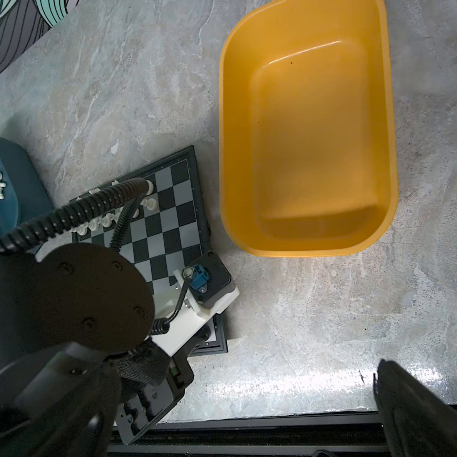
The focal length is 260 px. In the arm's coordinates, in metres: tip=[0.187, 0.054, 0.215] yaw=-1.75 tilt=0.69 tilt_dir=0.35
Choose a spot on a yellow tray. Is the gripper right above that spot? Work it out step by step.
Yellow tray: at (309, 167)
Going straight down, the gripper lands at: (316, 296)
Gap right in the picture: about -0.004 m
Gap up in the picture: about 0.139 m
Picture right, in the arm's axes = (cos(yaw), sin(yaw)) = (cos(-1.75), sin(-1.75)) = (-0.178, -0.984)
Picture up, in the arm's axes = (-sin(yaw), cos(yaw)) = (0.984, -0.178)
Move = gap right * picture right + gap up * picture up = -0.004 * (-0.178, -0.984) + 0.139 * (0.984, -0.178) = (0.137, -0.021) m
New position = tip + move = (0.187, 0.054) + (0.137, -0.021) = (0.324, 0.033) m
Length of the move = sqrt(0.137^2 + (-0.021)^2) = 0.139 m
Lined up (within 0.02 m)? 0.139 >= 0.02, so no
